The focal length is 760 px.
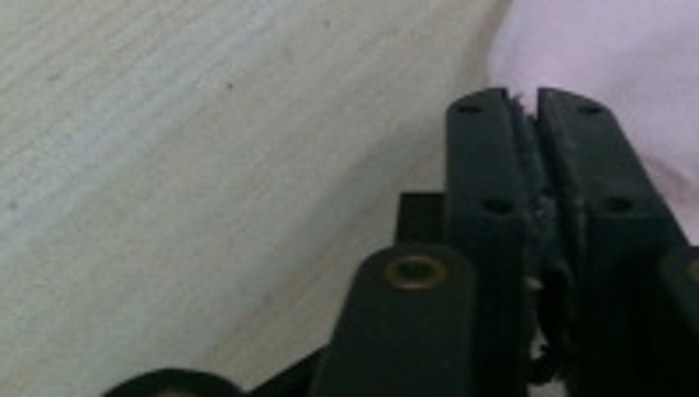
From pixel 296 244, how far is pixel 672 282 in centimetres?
5.9

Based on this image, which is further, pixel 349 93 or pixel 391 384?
pixel 349 93

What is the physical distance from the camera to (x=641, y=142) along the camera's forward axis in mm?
95

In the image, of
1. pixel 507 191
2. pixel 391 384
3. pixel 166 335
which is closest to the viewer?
pixel 391 384

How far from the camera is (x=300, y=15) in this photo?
117 mm

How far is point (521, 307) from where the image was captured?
74mm

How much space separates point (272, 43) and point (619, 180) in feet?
0.198

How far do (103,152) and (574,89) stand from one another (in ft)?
0.220

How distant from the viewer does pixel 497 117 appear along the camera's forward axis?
3.52 inches

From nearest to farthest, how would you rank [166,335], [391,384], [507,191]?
[391,384], [507,191], [166,335]

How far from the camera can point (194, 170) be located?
0.113 meters

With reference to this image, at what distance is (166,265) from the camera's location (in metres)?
0.111

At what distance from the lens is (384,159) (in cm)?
11.2

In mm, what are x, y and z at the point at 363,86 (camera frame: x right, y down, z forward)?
(2, -17, 114)

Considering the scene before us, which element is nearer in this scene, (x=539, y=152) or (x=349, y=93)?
(x=539, y=152)

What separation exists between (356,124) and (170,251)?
0.031m

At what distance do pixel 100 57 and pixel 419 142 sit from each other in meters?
0.049

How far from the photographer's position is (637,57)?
0.323 ft

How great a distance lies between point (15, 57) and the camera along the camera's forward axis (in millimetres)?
117

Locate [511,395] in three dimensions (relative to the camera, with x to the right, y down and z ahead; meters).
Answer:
(0.016, 0.019, 0.076)

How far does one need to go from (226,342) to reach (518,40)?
0.192 feet

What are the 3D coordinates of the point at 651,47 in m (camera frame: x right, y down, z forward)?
(0.041, -0.021, 0.098)
